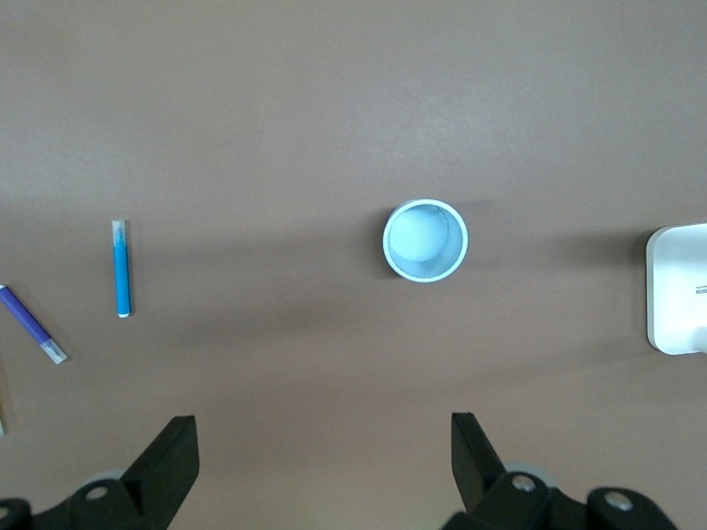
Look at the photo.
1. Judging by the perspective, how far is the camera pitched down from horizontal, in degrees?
78°
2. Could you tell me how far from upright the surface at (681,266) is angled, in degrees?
89°
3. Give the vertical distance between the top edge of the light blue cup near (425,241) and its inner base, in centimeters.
9.1 centimeters
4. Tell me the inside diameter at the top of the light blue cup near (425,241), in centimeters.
8.2 centimeters
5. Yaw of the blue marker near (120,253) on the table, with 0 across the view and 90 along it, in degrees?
89°
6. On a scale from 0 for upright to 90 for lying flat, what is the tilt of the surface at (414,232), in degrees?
89°
